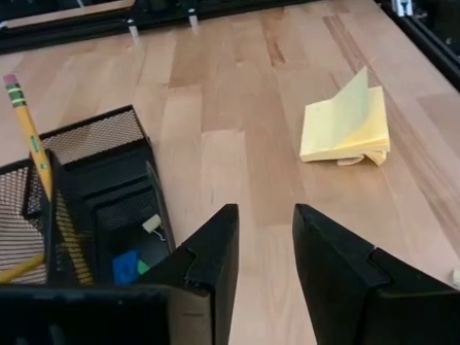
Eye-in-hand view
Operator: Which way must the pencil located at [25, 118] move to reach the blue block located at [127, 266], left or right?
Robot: right
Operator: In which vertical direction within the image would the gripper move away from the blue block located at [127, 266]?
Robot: up
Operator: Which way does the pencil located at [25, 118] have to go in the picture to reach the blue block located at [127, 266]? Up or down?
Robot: down
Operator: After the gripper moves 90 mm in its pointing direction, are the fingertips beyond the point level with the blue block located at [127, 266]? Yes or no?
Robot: No
